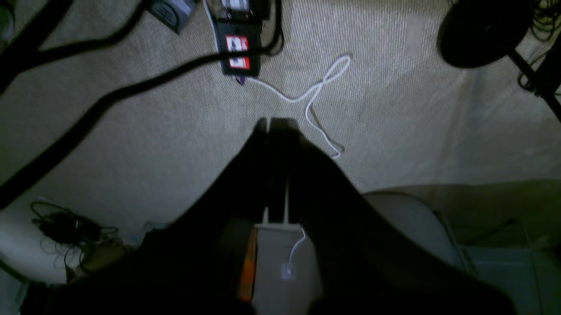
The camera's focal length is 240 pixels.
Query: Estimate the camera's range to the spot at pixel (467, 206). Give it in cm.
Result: Around 117.1 centimetres
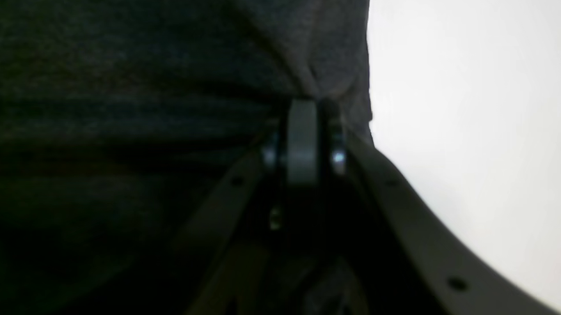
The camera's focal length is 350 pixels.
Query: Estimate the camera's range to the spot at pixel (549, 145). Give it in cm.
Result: Around 15.7 centimetres
